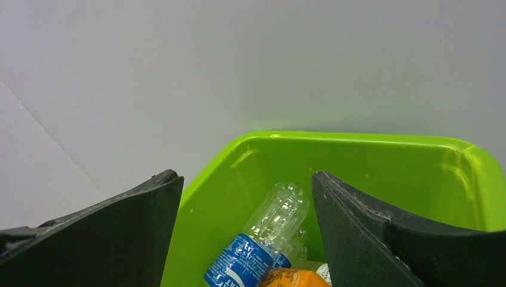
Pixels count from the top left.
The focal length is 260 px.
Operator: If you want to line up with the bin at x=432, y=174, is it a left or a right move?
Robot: right
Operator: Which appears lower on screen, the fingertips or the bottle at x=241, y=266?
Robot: the bottle at x=241, y=266
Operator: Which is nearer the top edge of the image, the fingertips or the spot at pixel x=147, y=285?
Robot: the fingertips
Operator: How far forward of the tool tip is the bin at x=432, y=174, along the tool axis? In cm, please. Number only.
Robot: 6.4
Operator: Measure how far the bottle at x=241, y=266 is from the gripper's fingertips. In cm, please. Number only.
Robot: 20.2
